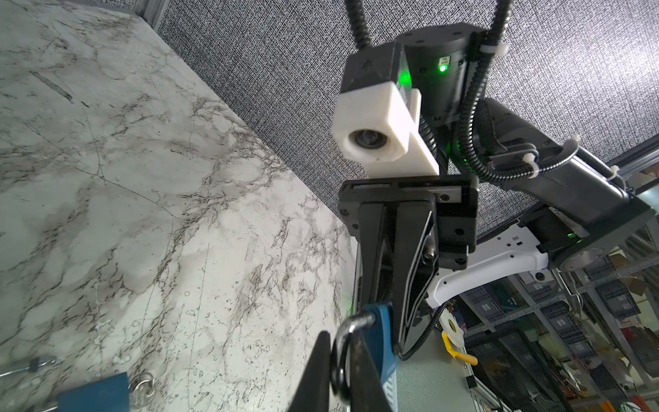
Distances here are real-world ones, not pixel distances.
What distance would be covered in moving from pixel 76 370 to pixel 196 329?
0.09 m

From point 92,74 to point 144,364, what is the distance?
0.39 metres

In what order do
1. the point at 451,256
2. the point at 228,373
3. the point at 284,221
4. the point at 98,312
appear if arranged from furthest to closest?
the point at 284,221 > the point at 228,373 > the point at 98,312 > the point at 451,256

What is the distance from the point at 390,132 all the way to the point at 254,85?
60.9 centimetres

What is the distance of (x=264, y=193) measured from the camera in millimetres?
494

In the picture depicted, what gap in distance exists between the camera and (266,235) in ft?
1.41

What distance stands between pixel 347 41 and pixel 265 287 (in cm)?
52.3

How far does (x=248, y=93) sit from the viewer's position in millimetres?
625

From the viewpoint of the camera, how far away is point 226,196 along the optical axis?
41.5cm

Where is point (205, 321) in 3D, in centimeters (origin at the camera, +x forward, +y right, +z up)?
(28.0, -14.7, -12.9)

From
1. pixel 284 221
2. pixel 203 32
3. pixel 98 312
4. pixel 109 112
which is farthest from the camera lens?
pixel 203 32

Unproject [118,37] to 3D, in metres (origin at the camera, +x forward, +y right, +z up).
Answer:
(0.443, -0.379, 0.282)

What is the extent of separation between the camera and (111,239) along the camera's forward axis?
26.2 cm

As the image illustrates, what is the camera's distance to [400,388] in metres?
0.45

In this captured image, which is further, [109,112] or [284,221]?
[284,221]

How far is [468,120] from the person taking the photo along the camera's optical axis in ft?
0.61

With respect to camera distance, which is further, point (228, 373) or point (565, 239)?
point (565, 239)

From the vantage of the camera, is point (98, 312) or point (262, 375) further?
point (262, 375)

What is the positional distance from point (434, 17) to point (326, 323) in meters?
0.62

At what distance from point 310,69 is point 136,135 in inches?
15.34

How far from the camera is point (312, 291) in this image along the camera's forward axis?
432 millimetres

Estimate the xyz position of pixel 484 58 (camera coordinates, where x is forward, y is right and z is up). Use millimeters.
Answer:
(170, 115, 102)

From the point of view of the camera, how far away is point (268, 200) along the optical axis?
0.49m
